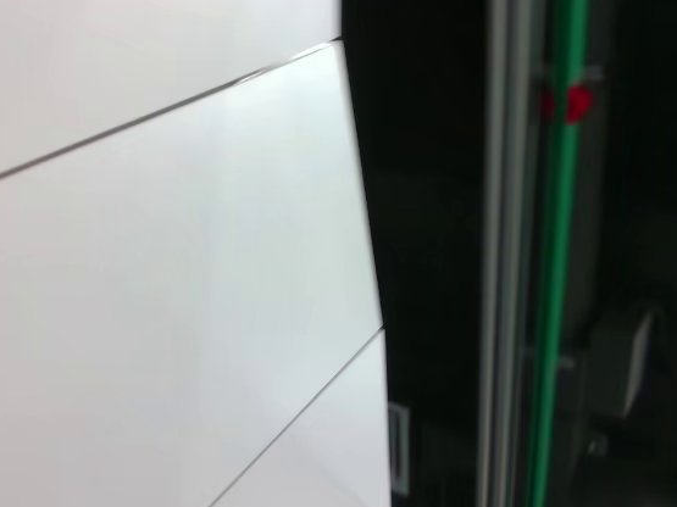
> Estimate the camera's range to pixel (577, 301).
Around 88.9 in
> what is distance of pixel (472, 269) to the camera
Around 87.8 in
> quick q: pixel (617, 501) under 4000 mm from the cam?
Yes
